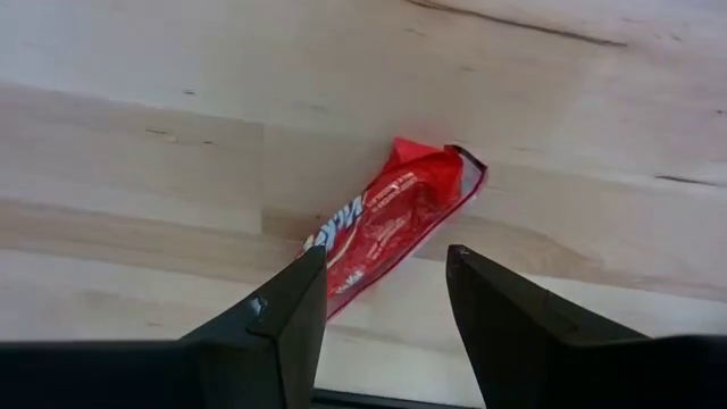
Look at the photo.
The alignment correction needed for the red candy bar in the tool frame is 0 cm left and 1 cm up.
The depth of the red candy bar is 12 cm.
